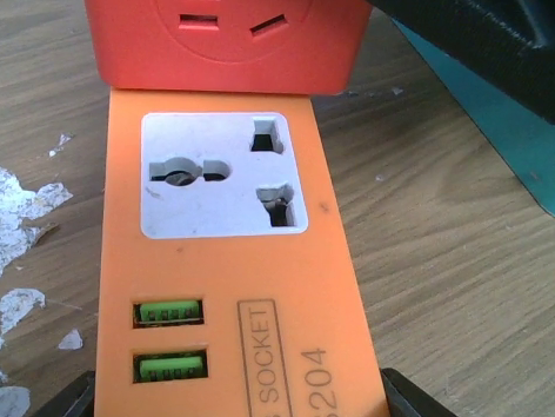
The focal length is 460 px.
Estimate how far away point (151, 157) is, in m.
0.099
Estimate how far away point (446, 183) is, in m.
0.145
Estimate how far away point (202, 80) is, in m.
0.103
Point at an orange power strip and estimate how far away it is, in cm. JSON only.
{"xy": [240, 401], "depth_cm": 7.8}
